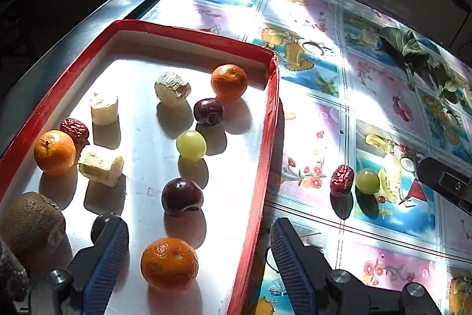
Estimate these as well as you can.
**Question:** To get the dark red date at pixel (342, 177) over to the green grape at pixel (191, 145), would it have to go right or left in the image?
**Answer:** left

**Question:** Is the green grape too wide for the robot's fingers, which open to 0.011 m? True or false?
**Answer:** true

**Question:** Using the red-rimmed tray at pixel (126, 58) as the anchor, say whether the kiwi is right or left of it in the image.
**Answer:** left

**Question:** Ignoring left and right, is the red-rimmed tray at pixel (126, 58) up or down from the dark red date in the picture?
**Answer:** up

